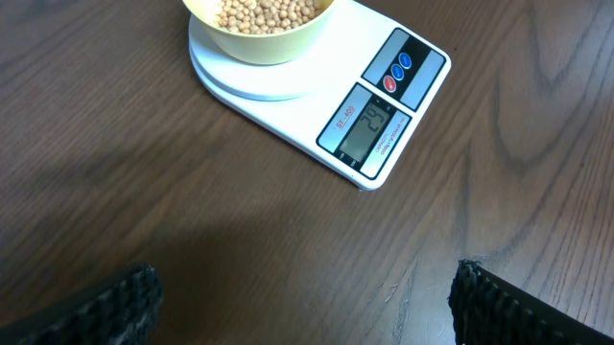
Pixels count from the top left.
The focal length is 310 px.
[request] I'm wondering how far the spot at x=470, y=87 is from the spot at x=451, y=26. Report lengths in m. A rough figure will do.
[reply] 0.07 meters.
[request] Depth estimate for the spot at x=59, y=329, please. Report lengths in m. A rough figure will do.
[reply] 0.06 meters.
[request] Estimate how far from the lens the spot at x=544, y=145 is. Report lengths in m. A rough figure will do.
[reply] 0.27 meters.
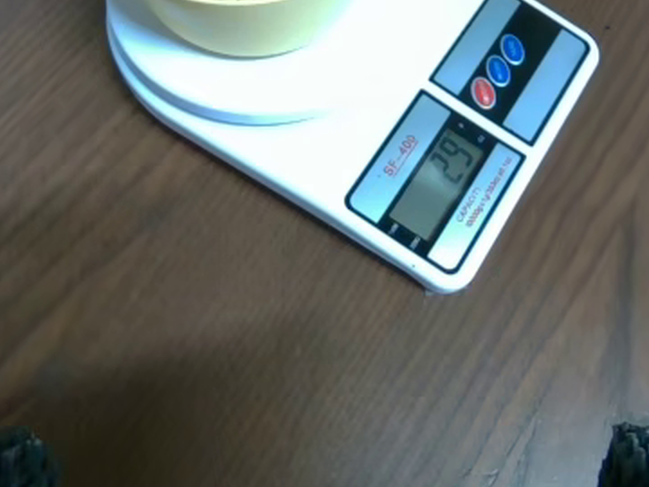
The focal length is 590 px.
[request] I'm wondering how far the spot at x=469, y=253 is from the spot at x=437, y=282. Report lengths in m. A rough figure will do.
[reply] 0.02 meters.
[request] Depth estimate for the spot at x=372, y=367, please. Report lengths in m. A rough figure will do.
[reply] 0.24 meters.
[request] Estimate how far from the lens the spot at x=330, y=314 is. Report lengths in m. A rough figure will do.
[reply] 0.25 meters.
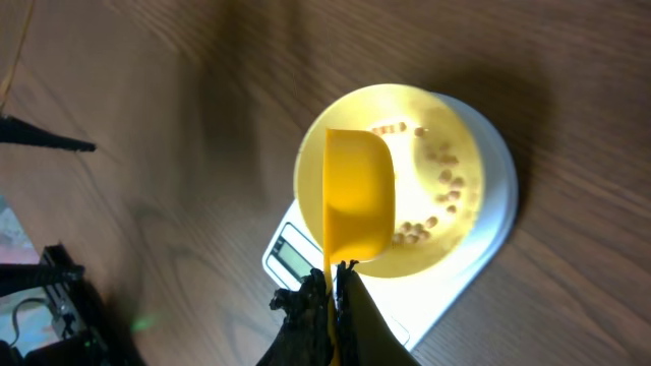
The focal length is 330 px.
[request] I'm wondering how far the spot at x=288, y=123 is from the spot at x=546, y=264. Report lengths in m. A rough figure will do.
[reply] 0.25 meters.
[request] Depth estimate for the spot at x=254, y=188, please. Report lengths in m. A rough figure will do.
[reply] 0.35 meters.
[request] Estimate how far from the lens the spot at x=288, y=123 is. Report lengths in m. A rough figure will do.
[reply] 0.34 meters.
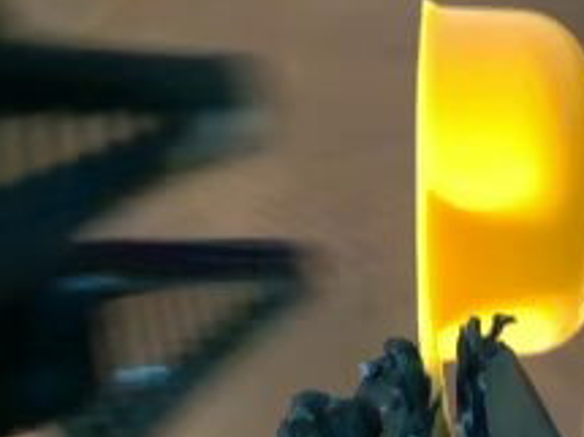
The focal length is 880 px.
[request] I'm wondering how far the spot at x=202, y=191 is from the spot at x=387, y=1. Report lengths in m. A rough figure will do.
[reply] 0.20 meters.
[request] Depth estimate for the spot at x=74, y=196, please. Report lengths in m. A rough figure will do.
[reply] 0.16 meters.
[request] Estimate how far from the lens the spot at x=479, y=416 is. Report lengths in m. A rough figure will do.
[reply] 0.08 meters.
